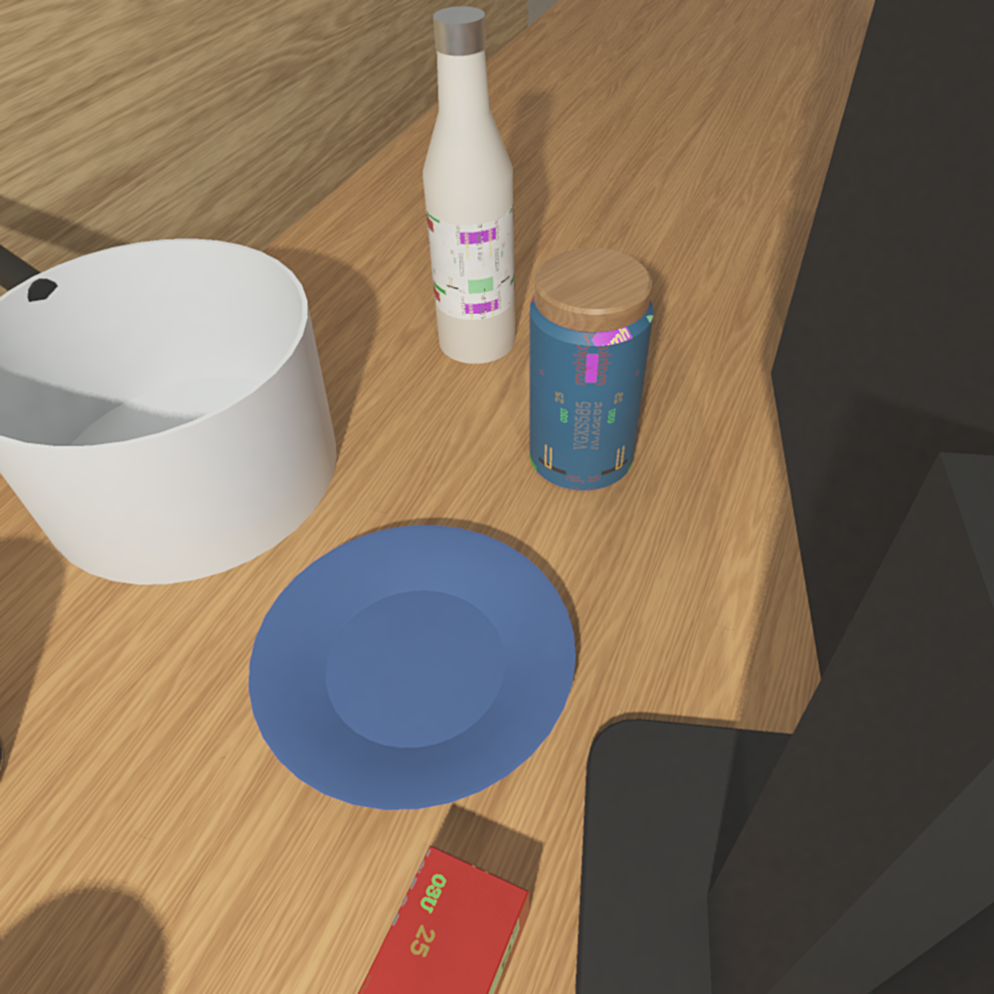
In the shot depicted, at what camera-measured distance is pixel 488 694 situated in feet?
1.405

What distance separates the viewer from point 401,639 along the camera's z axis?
0.453 meters

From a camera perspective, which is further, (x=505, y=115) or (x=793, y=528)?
(x=505, y=115)

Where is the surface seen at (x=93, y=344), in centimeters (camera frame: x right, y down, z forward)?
(-27.7, -10.5, 55.8)

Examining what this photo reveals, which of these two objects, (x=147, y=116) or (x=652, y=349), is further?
(x=147, y=116)

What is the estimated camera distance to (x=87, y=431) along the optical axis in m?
0.576

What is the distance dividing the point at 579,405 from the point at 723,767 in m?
0.209

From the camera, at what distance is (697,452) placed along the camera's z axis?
55.1 cm

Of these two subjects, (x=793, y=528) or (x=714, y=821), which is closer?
(x=714, y=821)

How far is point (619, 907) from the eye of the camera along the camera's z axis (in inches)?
13.82

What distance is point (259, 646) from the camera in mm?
435

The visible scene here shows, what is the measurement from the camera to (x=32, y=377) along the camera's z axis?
52.6 cm

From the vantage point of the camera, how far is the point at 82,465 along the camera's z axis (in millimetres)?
410

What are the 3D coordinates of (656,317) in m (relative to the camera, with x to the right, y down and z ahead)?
(0.129, -0.145, 0.656)

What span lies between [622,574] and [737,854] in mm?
203

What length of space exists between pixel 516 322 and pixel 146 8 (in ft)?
1.590

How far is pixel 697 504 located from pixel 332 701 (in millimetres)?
255
